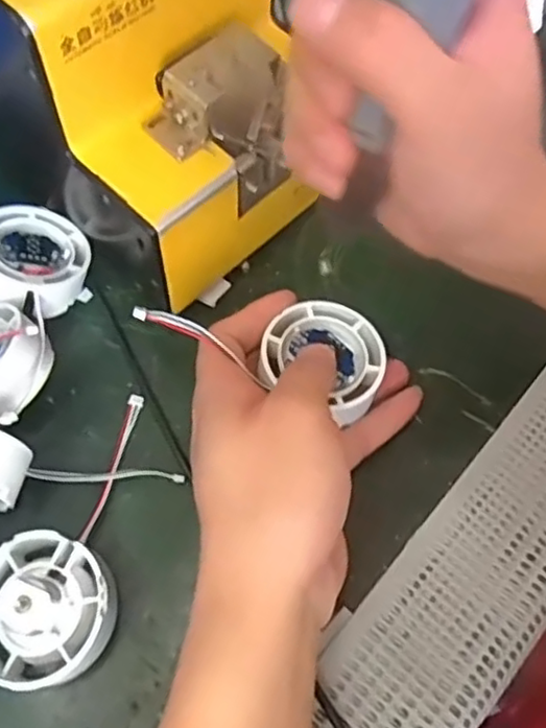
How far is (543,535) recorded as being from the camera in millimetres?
298

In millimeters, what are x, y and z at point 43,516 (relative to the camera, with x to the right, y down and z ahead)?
(-100, 66, 305)

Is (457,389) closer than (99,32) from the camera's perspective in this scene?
No

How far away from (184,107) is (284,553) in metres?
0.18

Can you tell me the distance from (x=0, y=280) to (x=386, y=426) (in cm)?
18.8

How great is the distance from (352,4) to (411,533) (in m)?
0.21

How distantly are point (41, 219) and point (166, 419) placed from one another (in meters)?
0.12

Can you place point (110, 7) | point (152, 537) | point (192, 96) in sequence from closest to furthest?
1. point (110, 7)
2. point (192, 96)
3. point (152, 537)

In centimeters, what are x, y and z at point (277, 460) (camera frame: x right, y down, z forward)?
(0.1, 3.1, 22.7)

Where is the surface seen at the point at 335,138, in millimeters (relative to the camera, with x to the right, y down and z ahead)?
(20, -71, 210)

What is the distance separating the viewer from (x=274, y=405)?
0.791 ft

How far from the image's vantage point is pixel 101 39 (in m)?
0.25

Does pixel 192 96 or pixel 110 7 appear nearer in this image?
pixel 110 7

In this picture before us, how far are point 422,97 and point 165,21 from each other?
0.14m

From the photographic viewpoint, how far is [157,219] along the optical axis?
27.4cm

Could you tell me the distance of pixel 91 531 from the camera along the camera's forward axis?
297mm

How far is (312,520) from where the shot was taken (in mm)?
224

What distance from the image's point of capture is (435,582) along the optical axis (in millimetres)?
291

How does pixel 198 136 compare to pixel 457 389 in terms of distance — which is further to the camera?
pixel 457 389

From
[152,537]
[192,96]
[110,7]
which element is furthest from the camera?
[152,537]

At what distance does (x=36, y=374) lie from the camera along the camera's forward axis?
29.8 cm

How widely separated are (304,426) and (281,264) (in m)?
0.14

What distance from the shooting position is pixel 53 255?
0.33 m
